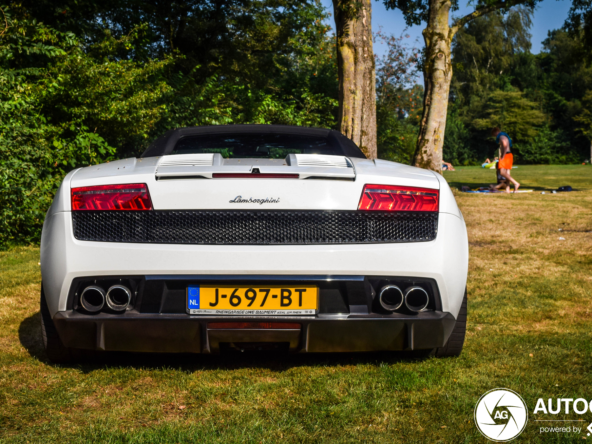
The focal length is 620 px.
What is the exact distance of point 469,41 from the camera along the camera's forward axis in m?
70.6

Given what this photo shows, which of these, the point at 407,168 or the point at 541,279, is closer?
the point at 407,168

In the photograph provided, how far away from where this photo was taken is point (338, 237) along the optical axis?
2.78 meters

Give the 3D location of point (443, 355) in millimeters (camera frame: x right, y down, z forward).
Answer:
(792, 718, 3402)

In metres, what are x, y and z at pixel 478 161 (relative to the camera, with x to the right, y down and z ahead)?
(22.19, -7.45, 77.39)

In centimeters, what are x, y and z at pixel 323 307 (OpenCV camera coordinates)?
(12, 38, 278)

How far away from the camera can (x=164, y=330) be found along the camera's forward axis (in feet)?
8.95

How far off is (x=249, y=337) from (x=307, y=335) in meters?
0.26

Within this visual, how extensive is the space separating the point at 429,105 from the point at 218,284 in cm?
1296

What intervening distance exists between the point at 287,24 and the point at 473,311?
18.6 meters

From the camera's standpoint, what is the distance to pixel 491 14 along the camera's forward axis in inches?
2678

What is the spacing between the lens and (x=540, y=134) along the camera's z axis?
7635 centimetres

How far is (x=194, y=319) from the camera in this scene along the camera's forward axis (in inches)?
107

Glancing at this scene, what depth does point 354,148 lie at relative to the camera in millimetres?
4081

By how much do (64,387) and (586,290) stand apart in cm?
438

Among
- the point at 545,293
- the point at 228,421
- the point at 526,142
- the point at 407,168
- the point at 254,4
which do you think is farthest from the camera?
the point at 526,142

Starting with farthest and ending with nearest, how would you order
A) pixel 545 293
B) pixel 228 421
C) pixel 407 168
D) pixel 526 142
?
pixel 526 142
pixel 545 293
pixel 407 168
pixel 228 421

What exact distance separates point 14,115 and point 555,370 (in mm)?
6363

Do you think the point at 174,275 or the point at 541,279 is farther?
the point at 541,279

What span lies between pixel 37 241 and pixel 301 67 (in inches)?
701

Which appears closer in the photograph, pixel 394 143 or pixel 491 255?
pixel 491 255

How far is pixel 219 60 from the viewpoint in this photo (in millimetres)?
20159

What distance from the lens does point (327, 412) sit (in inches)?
103
